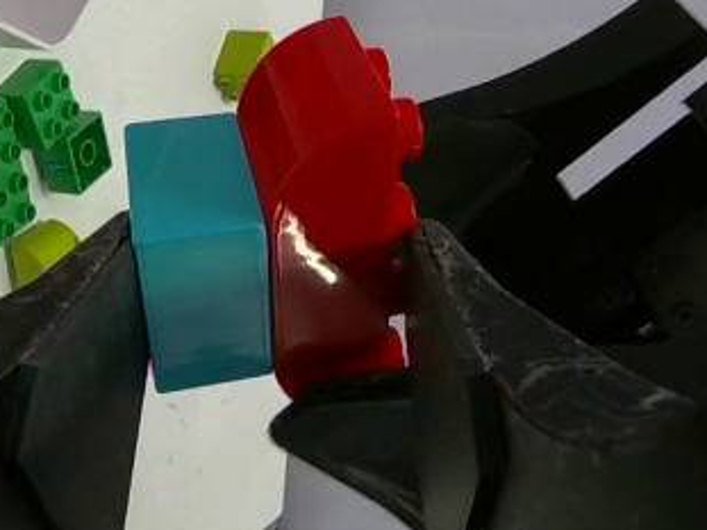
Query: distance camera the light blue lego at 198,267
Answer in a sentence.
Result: Looking through the camera, the light blue lego at 198,267 is about 5.0 inches away.
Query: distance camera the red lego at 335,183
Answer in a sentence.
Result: Looking through the camera, the red lego at 335,183 is about 5.0 inches away.
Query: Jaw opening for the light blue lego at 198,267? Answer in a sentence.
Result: The real width of the light blue lego at 198,267 is roughly 0.7 inches.
